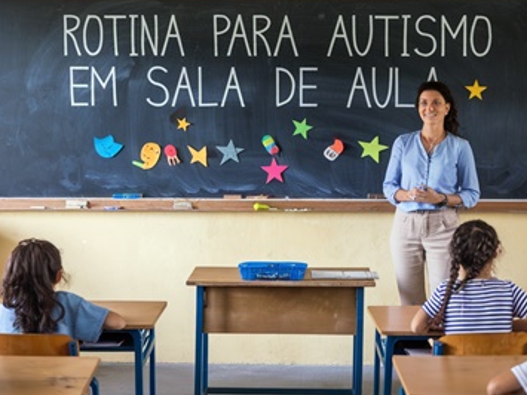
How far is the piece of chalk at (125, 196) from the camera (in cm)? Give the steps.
Endpoints: (112, 196), (143, 196)
Actual size: about 17.9 cm
Size in pixels = 143 - 112 = 31 px
Focal length: about 850 px
Distance = focal length * actual size / size in pixels = 850 * 17.9 / 31 = 490.8 cm
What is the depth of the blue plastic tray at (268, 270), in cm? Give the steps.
Endpoints: (238, 270), (306, 270)
Actual size: about 29.5 cm
Size in pixels = 306 - 238 = 68 px
Distance = focal length * actual size / size in pixels = 850 * 29.5 / 68 = 368.8 cm
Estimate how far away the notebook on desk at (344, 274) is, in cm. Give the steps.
Endpoints: (310, 275), (377, 275)
Actual size: about 29.8 cm
Size in pixels = 377 - 310 = 67 px
Distance = focal length * actual size / size in pixels = 850 * 29.8 / 67 = 378.1 cm
